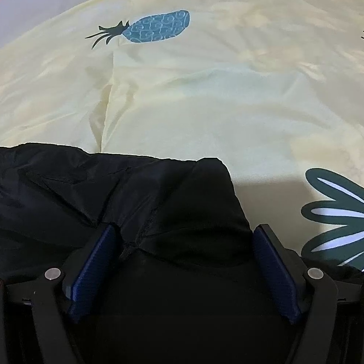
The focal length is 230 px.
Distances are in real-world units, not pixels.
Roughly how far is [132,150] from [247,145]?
0.275ft

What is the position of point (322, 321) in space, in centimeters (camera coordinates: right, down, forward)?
(4.1, 4.2, 4.7)

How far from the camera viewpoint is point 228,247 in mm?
109

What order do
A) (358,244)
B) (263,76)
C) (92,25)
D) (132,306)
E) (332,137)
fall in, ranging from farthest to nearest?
(92,25)
(263,76)
(332,137)
(358,244)
(132,306)

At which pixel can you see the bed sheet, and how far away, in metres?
(258, 109), 0.163 metres

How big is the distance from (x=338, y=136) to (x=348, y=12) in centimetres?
41.1

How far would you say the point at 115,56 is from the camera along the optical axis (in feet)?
0.82

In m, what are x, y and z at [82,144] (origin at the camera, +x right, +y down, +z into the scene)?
(-0.088, -0.032, 0.184)

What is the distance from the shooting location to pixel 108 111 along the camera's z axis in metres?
0.20

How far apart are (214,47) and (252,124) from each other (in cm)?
13.3

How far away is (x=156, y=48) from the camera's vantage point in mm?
242

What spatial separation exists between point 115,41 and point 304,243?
330mm

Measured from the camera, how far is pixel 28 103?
0.24m

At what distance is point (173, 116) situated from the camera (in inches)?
6.93

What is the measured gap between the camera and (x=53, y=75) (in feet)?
0.86

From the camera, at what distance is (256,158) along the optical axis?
0.473 ft

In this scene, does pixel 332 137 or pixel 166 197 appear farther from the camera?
pixel 332 137
